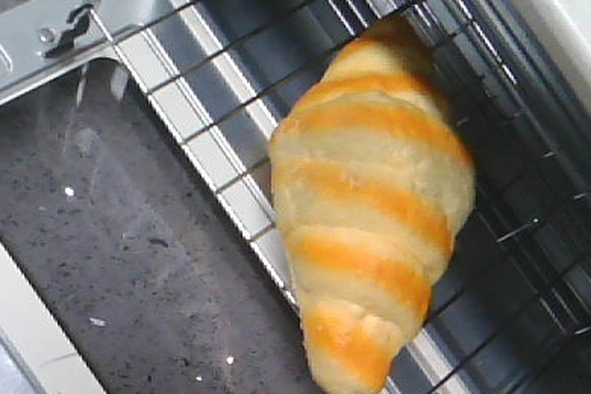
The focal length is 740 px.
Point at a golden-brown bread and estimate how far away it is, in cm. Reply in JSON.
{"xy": [373, 170], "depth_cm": 26.3}
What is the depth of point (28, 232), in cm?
32.6
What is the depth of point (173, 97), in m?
0.329
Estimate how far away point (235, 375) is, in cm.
34.8
